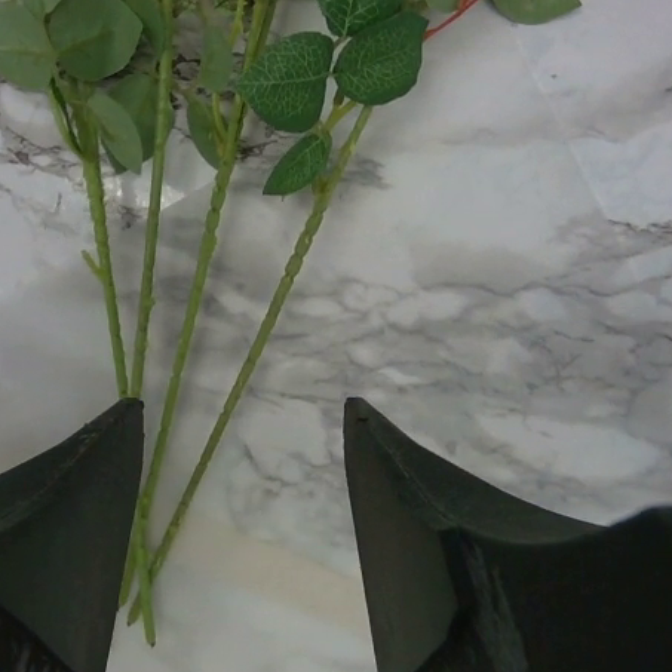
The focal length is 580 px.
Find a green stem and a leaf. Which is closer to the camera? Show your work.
Green stem: pixel (325, 192), depth ≈ 23.3 cm
Leaf: pixel (282, 86), depth ≈ 19.0 cm
Depths: 19.0 < 23.3
Closer: leaf
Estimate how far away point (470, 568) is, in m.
0.06
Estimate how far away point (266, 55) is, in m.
0.18
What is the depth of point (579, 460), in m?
0.25
